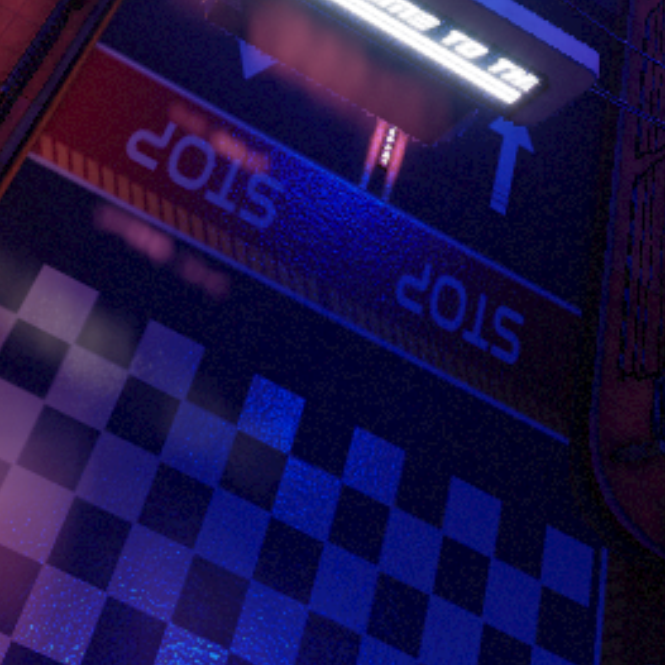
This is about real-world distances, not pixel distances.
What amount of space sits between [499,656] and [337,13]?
33.7 ft

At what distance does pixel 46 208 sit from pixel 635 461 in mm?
11015

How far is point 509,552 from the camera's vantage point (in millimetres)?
14177

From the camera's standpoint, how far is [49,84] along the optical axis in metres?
12.2

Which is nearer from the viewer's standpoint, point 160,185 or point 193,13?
point 160,185

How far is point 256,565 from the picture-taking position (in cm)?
1203

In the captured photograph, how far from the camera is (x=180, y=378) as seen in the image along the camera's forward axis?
12.2 metres

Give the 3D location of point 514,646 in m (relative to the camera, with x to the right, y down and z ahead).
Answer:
(2.52, 4.48, 13.73)

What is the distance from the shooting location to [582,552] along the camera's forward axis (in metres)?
14.9

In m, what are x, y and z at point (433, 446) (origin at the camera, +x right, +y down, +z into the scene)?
(1.49, 1.70, 14.06)

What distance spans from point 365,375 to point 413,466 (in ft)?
5.10

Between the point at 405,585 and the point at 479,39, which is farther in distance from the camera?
the point at 405,585

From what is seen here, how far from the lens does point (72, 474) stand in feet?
36.2

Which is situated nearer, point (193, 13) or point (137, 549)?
point (137, 549)

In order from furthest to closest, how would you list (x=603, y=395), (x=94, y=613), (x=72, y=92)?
(x=603, y=395)
(x=72, y=92)
(x=94, y=613)

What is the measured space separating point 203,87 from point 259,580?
8.05m

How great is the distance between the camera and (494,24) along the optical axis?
6456mm

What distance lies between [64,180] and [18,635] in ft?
20.8

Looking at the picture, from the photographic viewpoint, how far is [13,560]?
1042cm

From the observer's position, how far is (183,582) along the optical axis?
11.4 m

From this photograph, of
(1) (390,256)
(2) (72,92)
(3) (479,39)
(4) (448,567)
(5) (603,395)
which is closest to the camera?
(3) (479,39)

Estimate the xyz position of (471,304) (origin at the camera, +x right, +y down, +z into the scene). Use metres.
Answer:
(2.38, -0.62, 15.35)

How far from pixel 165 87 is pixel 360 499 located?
7461mm
